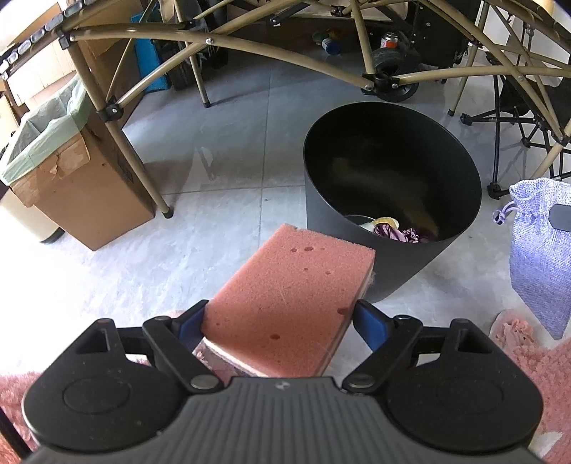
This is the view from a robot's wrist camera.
Operator: quick check: the spot at pixel (182, 298) or the spot at pixel (202, 104) closer to cam?
Robot: Closer: the spot at pixel (182, 298)
Operator: Let me know the depth of the sponge at (291, 303). Roughly is fine.
Robot: Roughly 131mm.
Operator: Q: distance between the sponge at (291, 303) and the spot at pixel (202, 104)? Roughly is fine.
Robot: Around 850mm.
Operator: What is the depth value of the bin at (389, 200)? Roughly is fine.
Robot: I'd say 459mm.
Operator: Which is at less depth: the spot at pixel (73, 272) or the spot at pixel (295, 40)?
Robot: It looks like the spot at pixel (73, 272) is nearer.
Operator: Of the spot at pixel (297, 120) and the spot at pixel (303, 320), which one is farther from the camera?
Robot: The spot at pixel (297, 120) is farther.
